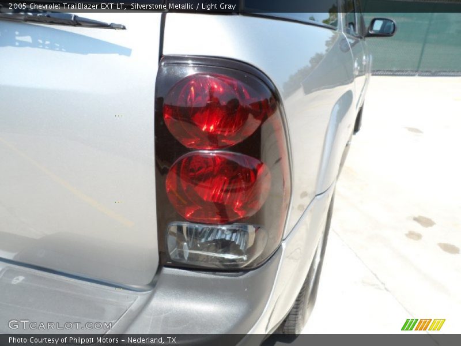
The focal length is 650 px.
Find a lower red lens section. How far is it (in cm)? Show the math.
Location: (218, 186)
Endpoints: (167, 187), (269, 185)
Span in pixels = √((269 - 167)² + (187 - 185)²) = 102 px
True span ≈ 19.8 cm
Distance = focal length × true span / span in pixels = 650 × 19.8 / 102 = 126.2 cm
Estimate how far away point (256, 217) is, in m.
1.291
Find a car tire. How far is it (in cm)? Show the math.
Location: (307, 287)
Endpoints: (291, 333), (333, 194)
Span in pixels = √((333 - 291)² + (333 - 194)²) = 145 px
True span ≈ 43.1 cm
Distance = focal length × true span / span in pixels = 650 × 43.1 / 145 = 193.2 cm
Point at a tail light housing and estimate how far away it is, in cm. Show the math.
Location: (219, 164)
Endpoints: (212, 58), (226, 269)
Span in pixels = √((226 - 212)² + (269 - 58)²) = 211 px
True span ≈ 40.5 cm
Distance = focal length × true span / span in pixels = 650 × 40.5 / 211 = 124.8 cm
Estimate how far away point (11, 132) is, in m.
1.276
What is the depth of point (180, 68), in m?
1.214
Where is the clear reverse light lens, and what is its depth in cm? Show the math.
Location: (215, 244)
Endpoints: (167, 242), (265, 245)
Span in pixels = √((265 - 167)² + (245 - 242)²) = 98 px
True span ≈ 19.5 cm
Distance = focal length × true span / span in pixels = 650 × 19.5 / 98 = 129.3 cm
